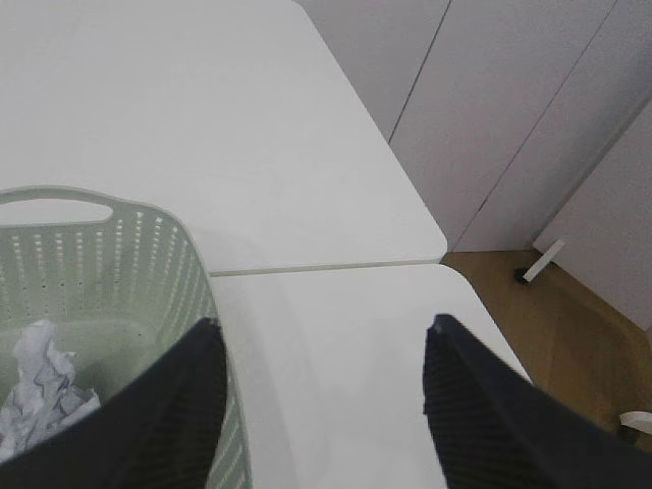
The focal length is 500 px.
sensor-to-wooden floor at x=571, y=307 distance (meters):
1.5
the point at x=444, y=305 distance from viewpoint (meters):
0.4
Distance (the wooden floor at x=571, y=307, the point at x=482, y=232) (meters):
0.3
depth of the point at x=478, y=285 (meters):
1.5
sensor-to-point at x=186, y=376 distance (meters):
0.1
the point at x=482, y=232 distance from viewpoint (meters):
1.5
